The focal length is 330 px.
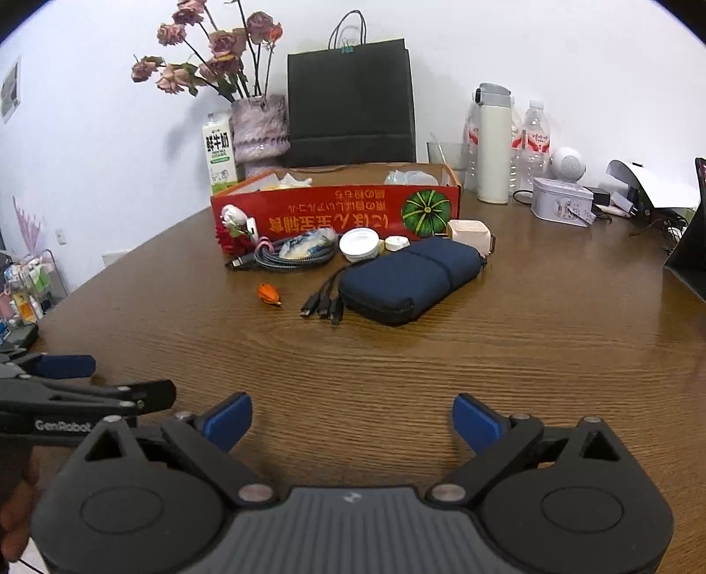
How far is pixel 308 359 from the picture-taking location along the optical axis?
0.213 metres

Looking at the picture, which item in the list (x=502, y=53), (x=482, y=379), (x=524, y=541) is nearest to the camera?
(x=524, y=541)

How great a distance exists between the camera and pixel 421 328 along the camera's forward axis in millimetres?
234

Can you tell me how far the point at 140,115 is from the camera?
704 mm

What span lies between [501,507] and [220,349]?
219 mm

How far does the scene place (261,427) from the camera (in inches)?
6.57

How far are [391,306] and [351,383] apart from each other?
6.3 centimetres

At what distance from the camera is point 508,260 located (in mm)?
327

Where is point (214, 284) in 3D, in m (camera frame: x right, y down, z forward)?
(-0.148, -0.035, 0.322)

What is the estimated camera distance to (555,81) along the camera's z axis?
46.7 cm

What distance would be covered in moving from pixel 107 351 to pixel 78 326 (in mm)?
103

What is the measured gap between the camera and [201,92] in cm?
64.8

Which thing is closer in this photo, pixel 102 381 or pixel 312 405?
pixel 312 405

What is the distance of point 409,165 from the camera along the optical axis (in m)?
0.521

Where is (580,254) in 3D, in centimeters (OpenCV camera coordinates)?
(28.3, -7.9, 33.9)

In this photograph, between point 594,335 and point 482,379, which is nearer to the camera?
point 482,379

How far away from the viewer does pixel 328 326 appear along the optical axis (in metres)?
0.243

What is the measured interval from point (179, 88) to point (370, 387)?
2.261 feet

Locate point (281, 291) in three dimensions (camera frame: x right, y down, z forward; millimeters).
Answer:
(-68, -23, 294)

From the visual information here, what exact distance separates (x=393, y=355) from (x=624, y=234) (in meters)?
0.519

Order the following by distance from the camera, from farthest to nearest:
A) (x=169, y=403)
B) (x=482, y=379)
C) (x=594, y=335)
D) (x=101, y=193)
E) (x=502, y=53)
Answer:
(x=101, y=193) → (x=502, y=53) → (x=594, y=335) → (x=482, y=379) → (x=169, y=403)

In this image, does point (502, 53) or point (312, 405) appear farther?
point (502, 53)

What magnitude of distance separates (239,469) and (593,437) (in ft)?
0.306
